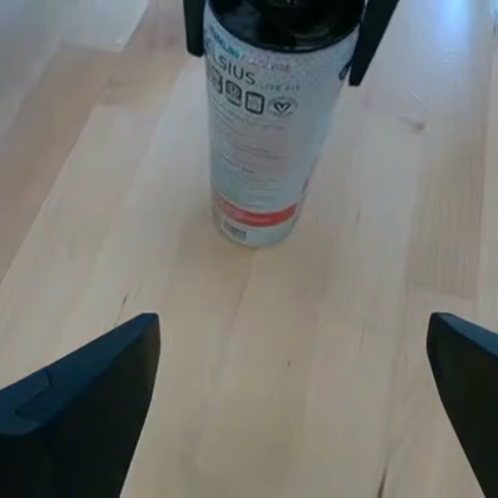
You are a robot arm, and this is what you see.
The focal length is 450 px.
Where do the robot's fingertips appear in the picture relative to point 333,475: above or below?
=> Above.
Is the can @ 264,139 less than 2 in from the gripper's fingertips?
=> No.
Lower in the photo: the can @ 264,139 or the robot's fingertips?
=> The robot's fingertips.
